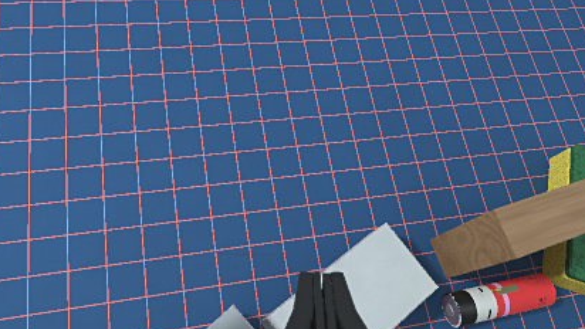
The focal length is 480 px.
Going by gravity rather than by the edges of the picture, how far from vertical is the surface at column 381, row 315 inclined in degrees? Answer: 90°
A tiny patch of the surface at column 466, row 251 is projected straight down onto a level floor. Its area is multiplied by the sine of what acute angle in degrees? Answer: 0°
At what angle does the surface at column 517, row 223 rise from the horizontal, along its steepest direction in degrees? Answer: 0°
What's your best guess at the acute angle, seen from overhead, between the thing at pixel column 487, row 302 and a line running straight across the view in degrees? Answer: 12°
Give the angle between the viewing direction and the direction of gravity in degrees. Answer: 23°
